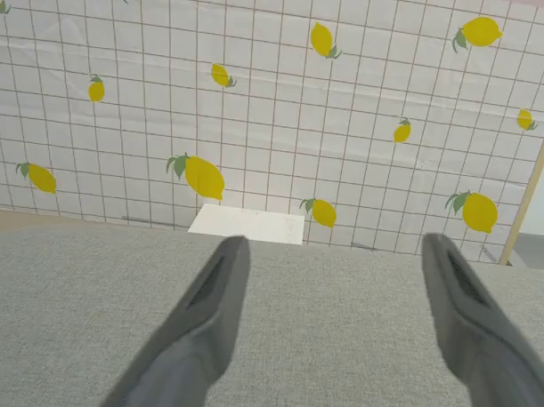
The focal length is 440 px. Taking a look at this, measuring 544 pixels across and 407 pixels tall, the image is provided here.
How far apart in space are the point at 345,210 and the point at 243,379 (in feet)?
2.322

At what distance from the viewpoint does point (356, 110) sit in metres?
0.855

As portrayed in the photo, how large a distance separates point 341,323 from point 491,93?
0.682m

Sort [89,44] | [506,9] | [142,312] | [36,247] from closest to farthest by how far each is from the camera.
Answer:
[142,312] < [36,247] < [506,9] < [89,44]

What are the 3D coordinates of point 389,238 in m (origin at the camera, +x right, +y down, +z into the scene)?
(0.263, 0.078, 0.966)

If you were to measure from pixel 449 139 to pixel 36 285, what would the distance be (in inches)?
29.92

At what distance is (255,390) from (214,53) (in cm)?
70.2

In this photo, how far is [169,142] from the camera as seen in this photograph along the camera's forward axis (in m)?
0.924

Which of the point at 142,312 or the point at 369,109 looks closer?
the point at 142,312

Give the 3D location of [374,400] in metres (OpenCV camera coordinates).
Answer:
(0.061, 0.119, 0.256)

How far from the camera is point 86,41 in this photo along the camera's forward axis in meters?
0.852

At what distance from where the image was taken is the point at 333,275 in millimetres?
385

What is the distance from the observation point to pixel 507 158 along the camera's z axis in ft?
2.816

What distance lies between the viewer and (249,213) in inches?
37.72

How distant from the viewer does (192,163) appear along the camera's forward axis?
93.8 cm

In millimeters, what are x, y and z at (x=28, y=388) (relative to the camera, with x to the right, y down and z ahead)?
(-140, 107, 260)

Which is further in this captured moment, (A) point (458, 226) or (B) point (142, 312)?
(A) point (458, 226)

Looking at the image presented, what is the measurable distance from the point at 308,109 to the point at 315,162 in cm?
10.9

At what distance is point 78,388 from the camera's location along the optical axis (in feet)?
0.856

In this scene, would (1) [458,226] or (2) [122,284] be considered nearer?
(2) [122,284]

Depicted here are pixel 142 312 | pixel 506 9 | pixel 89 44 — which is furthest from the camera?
pixel 89 44

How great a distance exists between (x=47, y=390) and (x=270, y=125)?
0.691 m

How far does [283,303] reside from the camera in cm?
34.2
